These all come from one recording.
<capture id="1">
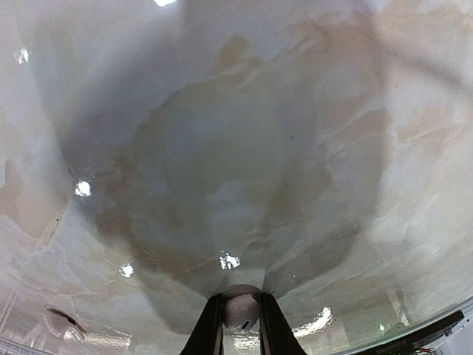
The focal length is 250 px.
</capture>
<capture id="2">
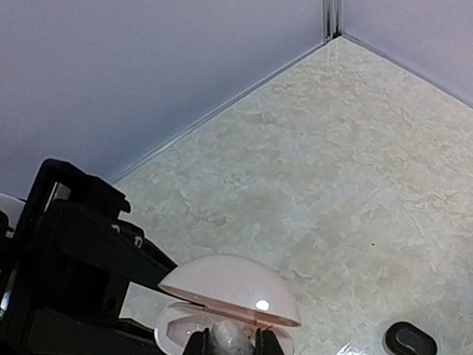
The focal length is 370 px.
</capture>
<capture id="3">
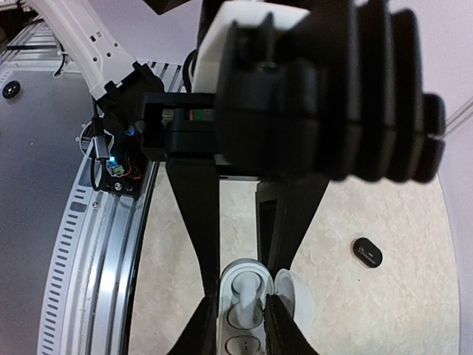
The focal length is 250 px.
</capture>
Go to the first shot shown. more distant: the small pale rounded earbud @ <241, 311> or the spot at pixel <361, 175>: The small pale rounded earbud @ <241, 311>.
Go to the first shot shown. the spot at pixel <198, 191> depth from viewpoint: 2.5 inches.
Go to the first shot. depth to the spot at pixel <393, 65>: 1.8 inches.
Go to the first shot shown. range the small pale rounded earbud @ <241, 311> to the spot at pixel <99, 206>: 2.5 inches.
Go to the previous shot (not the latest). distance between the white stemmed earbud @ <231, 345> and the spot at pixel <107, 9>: 19.3 inches.
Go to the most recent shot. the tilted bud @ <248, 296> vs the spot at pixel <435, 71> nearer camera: The tilted bud @ <248, 296>.
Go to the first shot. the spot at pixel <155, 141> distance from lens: 2.1 inches.
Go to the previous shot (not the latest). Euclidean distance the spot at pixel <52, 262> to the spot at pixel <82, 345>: 1.4 inches.
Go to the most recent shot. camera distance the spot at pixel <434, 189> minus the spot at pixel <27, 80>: 4.2 inches.
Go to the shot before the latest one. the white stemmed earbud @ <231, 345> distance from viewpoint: 4.0 inches.
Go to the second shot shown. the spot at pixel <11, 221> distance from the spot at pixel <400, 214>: 18.5 inches.
